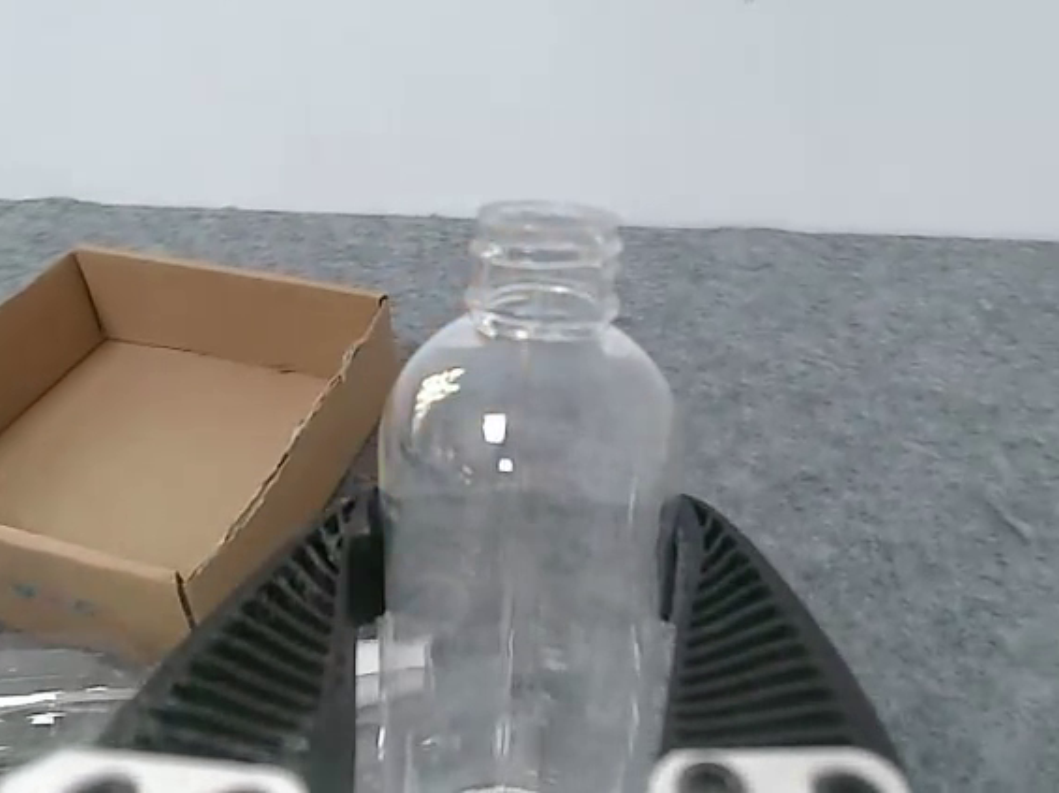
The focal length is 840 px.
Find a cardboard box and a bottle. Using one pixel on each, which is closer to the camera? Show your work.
Cardboard box: at (148, 418), depth ~ 39.3 cm
Bottle: at (506, 539), depth ~ 11.8 cm
Comparison: 11.8 < 39.3
Closer: bottle
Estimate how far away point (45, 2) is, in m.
0.470
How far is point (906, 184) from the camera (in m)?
0.508
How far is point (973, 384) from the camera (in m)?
0.420
